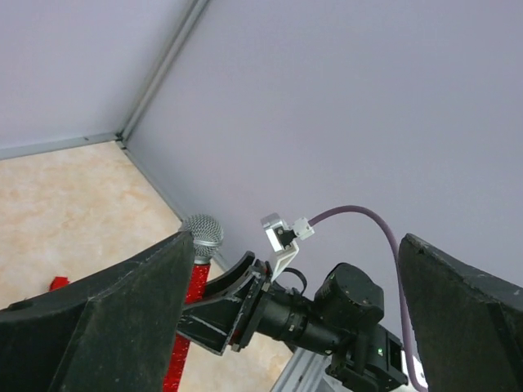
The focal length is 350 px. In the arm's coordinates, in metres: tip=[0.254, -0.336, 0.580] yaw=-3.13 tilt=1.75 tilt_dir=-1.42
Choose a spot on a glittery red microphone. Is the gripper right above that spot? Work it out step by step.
Glittery red microphone: at (203, 226)
Going straight down, the gripper lands: below the image
Error right in the image ≈ 0.016 m
Error up in the image ≈ 0.180 m
Image right, in the arm's axes = (cos(yaw), sin(yaw)) = (cos(-3.13), sin(-3.13)) = (-1.000, -0.012)
Image up, in the arm's axes = (-sin(yaw), cos(yaw)) = (0.012, -1.000)
Move = error right · image right + error up · image up = 0.016 · (-1.000, -0.012) + 0.180 · (0.012, -1.000) = (-0.014, -0.180) m
Target = tip + move = (0.254, -0.336) + (-0.014, -0.180) = (0.240, -0.516) m
Distance to move = √((-0.014)² + (-0.180)²) = 0.181 m
Lined up (within 0.02 m)? 0.181 ≥ 0.02, so no
